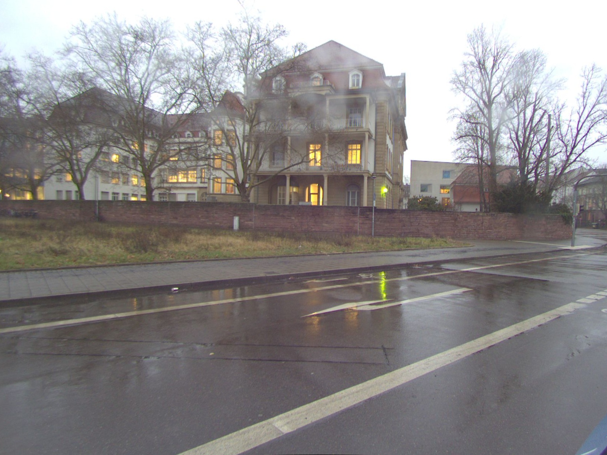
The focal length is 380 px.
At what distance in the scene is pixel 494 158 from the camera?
129 ft

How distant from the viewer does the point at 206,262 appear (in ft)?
37.5

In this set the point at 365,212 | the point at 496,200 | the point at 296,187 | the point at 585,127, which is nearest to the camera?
the point at 365,212

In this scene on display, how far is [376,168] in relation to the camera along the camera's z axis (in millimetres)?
42342

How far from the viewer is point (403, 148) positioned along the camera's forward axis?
2551 inches

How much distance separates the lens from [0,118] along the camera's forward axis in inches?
1621

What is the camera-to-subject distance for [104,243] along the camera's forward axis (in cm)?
1250

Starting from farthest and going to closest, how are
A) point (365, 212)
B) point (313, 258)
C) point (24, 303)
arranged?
point (365, 212)
point (313, 258)
point (24, 303)

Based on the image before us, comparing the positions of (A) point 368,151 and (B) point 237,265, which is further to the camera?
(A) point 368,151

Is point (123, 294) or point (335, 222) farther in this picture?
point (335, 222)

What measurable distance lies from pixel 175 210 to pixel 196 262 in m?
26.5

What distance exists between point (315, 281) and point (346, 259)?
4.13 metres

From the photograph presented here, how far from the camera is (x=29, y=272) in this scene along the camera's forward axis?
8.94 meters

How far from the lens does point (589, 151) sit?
31.9m

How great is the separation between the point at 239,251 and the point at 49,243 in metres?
6.11

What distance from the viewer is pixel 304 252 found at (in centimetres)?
1441

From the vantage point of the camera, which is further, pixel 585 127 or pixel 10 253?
pixel 585 127

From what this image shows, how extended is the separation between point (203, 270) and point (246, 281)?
134cm

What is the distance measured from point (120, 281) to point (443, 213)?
87.9 feet

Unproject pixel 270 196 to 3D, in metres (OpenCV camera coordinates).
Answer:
(-4.06, -3.74, 46.67)

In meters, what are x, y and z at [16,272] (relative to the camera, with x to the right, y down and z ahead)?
(-6.53, 0.98, 8.93)

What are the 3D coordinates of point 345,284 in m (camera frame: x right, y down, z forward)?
(1.03, 1.34, 9.17)

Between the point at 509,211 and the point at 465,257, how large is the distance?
19.0 m
